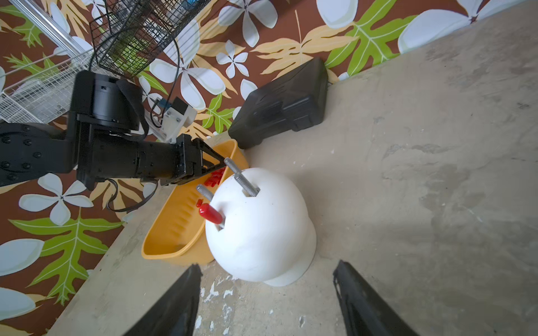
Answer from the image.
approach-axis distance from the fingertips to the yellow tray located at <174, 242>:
21.4 cm
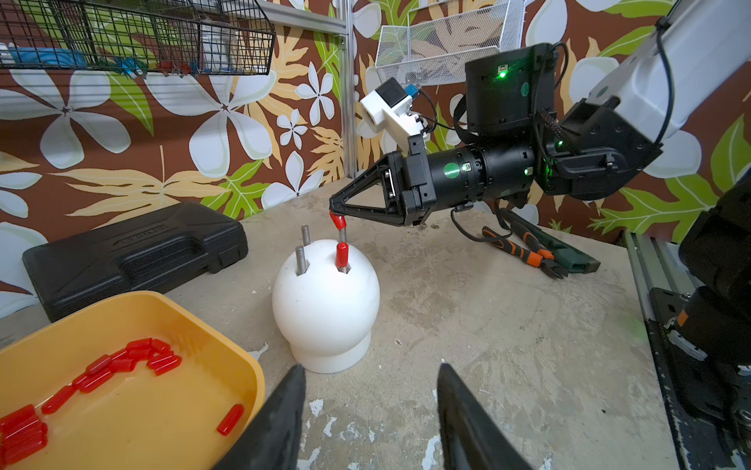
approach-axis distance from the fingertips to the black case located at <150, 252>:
26.2 cm
